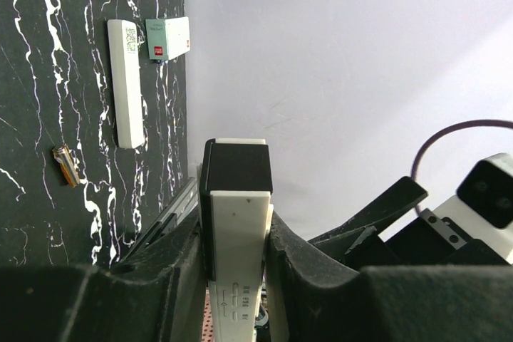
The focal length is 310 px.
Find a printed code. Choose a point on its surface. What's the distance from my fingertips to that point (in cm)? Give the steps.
Where the fingertips would meet: pixel (235, 210), depth: about 14.9 cm
Printed code: pixel (129, 32), depth: about 35.6 cm
Forward = object depth - fingertip depth = 35.6 - 14.9 = 20.7 cm
Right of the fingertips: about -12.7 cm
Down from the fingertips: about -18.2 cm
Straight-line distance = sqrt(forward^2 + right^2 + down^2) = sqrt(20.7^2 + (-12.7)^2 + (-18.2)^2) = 30.3 cm
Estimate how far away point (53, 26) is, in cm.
26.4
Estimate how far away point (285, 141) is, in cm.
74.4
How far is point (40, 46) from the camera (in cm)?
25.1
